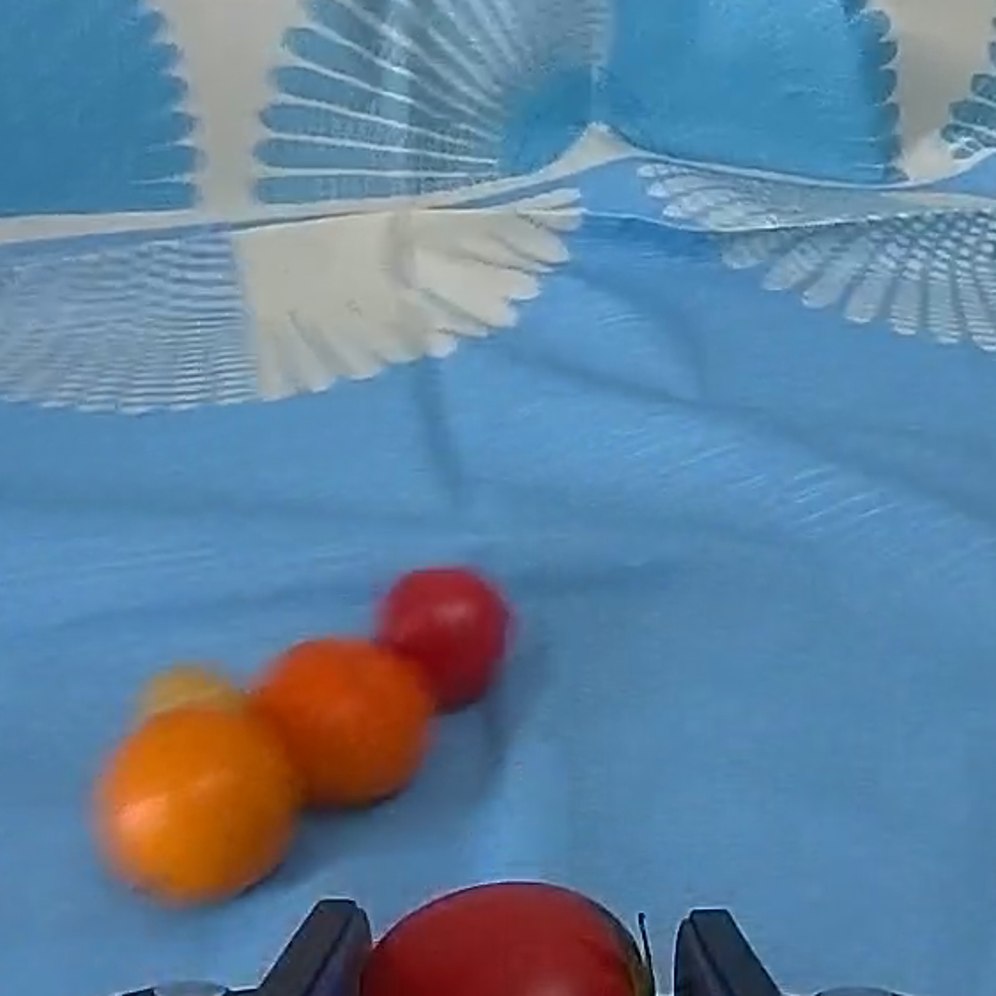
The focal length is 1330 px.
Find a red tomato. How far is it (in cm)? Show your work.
Location: (448, 632)
Endpoints: (403, 575), (496, 679)
Apparent span = sqrt((496 - 403)^2 + (679 - 575)^2) = 140 px
Real span ≈ 3.1 cm
Distance = focal length * real span / apparent span = 1330 * 3.1 / 140 = 29.4 cm
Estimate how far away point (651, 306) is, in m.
0.42
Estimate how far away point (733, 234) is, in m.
0.45
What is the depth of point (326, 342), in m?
0.41
